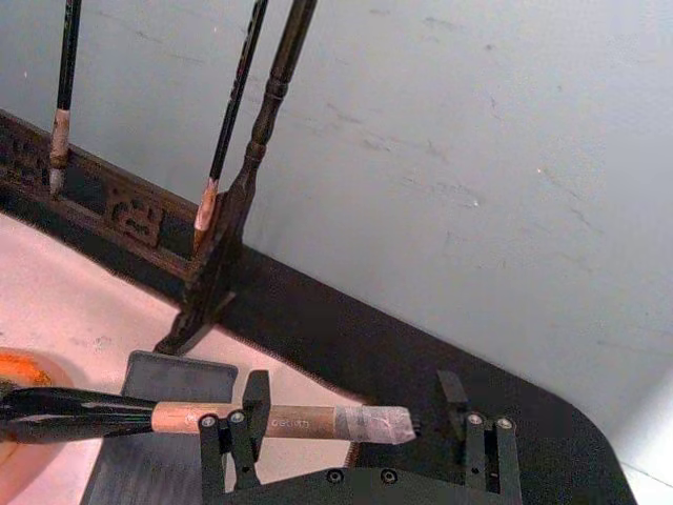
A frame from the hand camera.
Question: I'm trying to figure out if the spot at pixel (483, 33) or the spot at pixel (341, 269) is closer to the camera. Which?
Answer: spot at pixel (483, 33)

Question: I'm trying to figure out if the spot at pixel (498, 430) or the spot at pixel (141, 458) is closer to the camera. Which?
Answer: spot at pixel (498, 430)

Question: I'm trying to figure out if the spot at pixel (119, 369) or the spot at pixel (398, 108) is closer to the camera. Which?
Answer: spot at pixel (119, 369)

